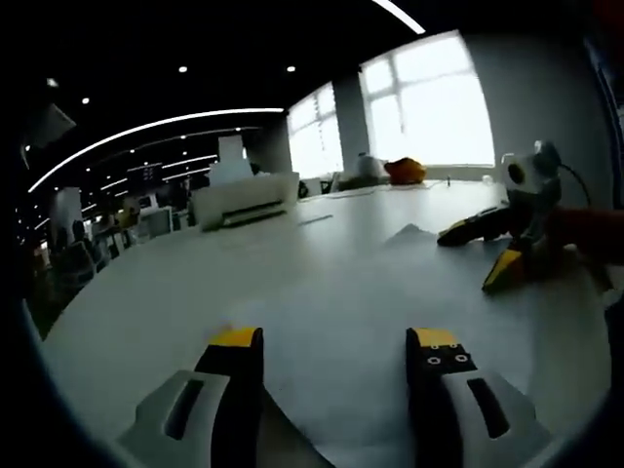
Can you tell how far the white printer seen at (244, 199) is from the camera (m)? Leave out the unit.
0.70
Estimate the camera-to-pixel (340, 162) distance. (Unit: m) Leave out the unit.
3.38
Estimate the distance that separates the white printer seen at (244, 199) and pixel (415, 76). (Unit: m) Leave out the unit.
2.61
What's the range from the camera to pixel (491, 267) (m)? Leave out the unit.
0.17
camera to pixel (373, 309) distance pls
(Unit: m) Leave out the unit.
0.15
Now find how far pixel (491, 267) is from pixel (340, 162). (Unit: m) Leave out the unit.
3.46
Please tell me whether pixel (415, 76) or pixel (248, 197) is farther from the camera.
pixel (415, 76)
